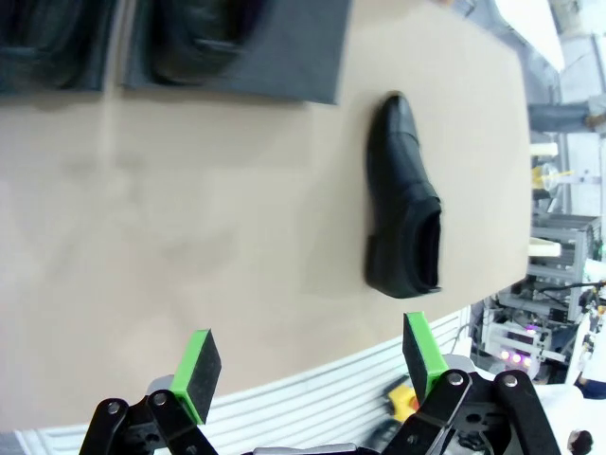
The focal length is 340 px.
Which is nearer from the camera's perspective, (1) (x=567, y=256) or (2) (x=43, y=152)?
(2) (x=43, y=152)

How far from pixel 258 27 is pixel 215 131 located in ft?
0.504

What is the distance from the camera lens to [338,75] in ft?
1.076

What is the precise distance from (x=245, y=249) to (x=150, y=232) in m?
0.104

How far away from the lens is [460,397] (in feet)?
0.266

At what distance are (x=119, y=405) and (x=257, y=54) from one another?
28.7 centimetres

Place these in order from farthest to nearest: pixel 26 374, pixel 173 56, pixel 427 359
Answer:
pixel 26 374 > pixel 173 56 > pixel 427 359

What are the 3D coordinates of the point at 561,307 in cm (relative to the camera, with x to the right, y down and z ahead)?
(191.6, 55.2, 199.9)

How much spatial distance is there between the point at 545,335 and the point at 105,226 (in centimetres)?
284.4

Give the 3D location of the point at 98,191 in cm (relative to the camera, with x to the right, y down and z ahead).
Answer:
(-19.3, -3.9, 28.1)

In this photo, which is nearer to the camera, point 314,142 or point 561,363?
point 314,142

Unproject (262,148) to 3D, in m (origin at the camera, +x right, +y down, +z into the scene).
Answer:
(-0.045, -0.092, 0.365)

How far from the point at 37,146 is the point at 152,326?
21.3cm

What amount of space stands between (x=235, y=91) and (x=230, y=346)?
267 mm

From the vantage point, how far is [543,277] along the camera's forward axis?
7.183ft

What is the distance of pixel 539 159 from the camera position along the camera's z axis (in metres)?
1.024

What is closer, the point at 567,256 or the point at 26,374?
the point at 26,374

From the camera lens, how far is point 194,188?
331 mm

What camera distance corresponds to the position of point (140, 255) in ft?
1.013

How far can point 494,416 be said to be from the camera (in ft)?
0.273

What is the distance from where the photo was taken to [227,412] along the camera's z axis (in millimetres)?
520

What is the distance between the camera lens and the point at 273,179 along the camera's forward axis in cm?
37.5

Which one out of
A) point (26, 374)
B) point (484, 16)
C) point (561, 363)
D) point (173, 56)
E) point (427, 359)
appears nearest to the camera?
point (427, 359)
